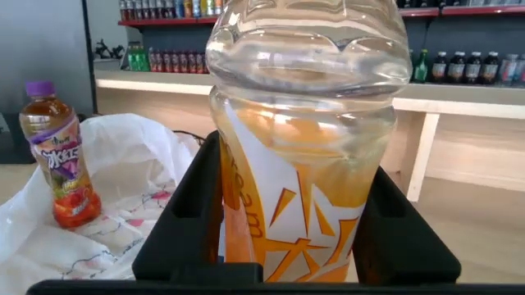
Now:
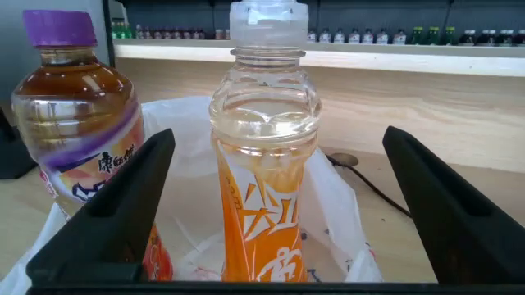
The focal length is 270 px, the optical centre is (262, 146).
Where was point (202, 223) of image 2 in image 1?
[130, 187]
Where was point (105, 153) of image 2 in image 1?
[55, 137]
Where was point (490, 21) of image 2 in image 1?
[459, 44]
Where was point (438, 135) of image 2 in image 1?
hidden
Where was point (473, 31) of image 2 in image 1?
[444, 53]
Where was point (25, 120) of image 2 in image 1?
[24, 123]
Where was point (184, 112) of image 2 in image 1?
[118, 122]
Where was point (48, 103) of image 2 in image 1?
[33, 116]
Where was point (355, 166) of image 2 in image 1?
hidden
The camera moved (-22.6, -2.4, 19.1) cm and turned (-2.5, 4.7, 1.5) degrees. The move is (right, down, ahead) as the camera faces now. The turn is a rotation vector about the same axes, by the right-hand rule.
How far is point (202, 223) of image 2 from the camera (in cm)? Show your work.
Match in image 1: (130, 187)
Lens distortion: small
With the camera's turn undone = (130, 187) rotated by (2.5, -4.7, -1.5) degrees = (103, 180)
Shift in x = 103 - 202 = -99 px
Pixels from centre = 103 - 262 = -159 px
Depth = (focal length * move right - pixels from centre * move ahead) / shift = (270 * (-22.6) - (-159) * 19.1) / (-99) = (-6102 - (-3036.9)) / (-99) = -3065.1 / (-99) = 31.0 cm
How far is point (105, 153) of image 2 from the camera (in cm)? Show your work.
Match in image 1: (55, 137)
Lens distortion: small
With the camera's turn undone = (55, 137) rotated by (2.5, -4.7, -1.5) degrees = (17, 130)
Shift in x = 17 - 105 = -88 px
Pixels from centre = 17 - 262 = -245 px
Depth = (focal length * move right - pixels from centre * move ahead) / shift = (270 * (-22.6) - (-245) * 19.1) / (-88) = (-6102 - (-4679.5)) / (-88) = -1422.5 / (-88) = 16.2 cm
